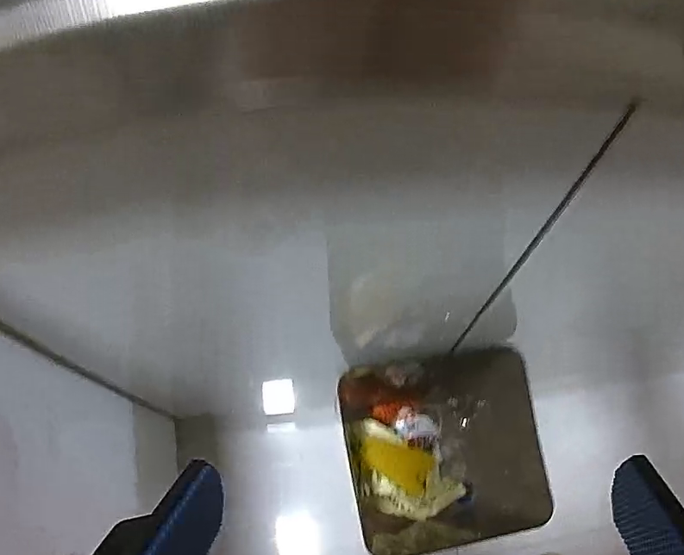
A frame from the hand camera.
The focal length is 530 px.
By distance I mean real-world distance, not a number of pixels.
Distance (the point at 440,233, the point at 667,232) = 16 cm
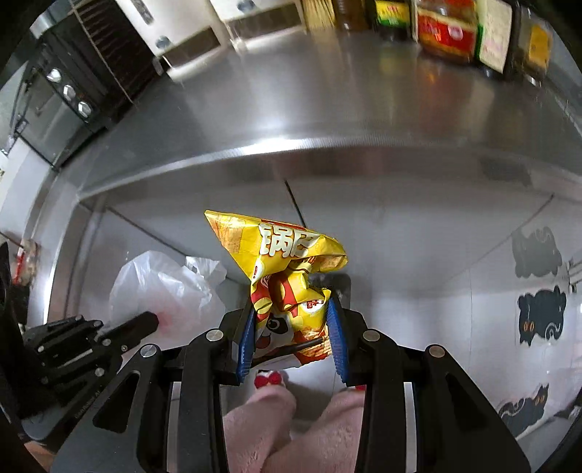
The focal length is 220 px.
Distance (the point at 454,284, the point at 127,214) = 102 cm
